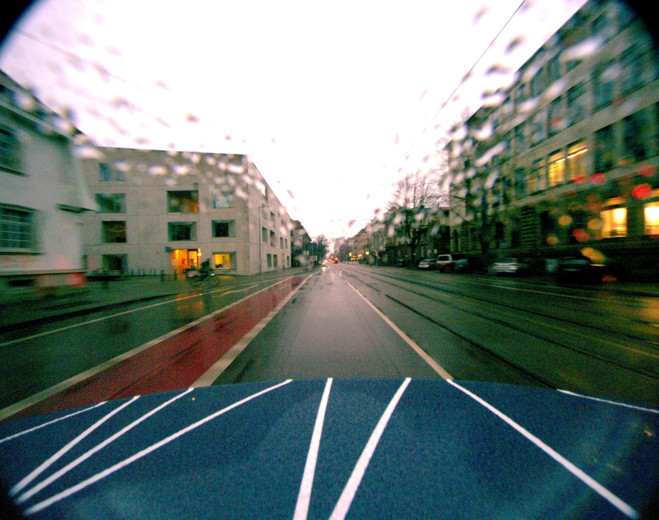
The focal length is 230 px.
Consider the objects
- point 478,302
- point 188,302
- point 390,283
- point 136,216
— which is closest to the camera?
point 478,302

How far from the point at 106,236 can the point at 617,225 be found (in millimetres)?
47514

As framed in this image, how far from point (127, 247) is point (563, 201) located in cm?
4241

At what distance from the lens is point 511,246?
24.4 m

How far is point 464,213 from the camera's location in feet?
106

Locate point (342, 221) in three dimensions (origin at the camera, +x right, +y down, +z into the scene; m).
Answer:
(1.17, -4.29, 24.19)

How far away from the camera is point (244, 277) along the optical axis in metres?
24.8

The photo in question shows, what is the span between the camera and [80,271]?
1165 centimetres

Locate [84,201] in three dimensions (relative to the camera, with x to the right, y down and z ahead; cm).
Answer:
(-1225, -302, 1148)

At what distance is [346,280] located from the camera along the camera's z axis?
1890 centimetres

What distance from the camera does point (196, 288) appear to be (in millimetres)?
15197

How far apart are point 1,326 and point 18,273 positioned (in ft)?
15.1

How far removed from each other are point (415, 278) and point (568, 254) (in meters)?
11.9

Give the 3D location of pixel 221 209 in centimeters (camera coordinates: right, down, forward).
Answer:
(-1221, -592, 2592)

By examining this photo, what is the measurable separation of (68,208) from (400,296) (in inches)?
641

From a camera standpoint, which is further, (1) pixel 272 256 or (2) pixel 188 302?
(1) pixel 272 256

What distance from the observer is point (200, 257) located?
2594 cm

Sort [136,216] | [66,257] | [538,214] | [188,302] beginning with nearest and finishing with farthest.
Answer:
[188,302] < [66,257] < [538,214] < [136,216]

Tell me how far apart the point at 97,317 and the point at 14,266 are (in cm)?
504

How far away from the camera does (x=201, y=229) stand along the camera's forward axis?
85.1ft

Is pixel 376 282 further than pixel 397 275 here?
No

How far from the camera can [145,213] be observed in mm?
25835

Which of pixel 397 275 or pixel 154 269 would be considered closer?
pixel 397 275
